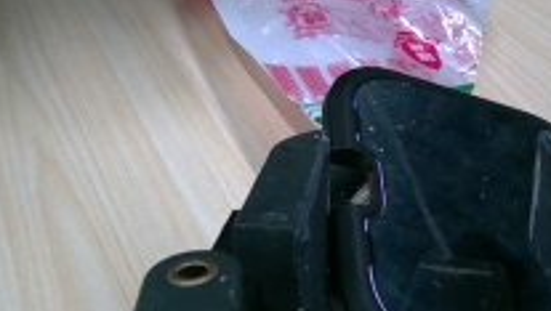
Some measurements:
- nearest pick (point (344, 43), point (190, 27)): Point (344, 43).
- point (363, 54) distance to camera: 255 millimeters.
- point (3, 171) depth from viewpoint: 237 millimeters.
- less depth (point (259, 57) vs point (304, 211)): Point (304, 211).
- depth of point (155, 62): 283 millimeters.
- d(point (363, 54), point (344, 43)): 10 millimeters.
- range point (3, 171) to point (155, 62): 81 millimeters.
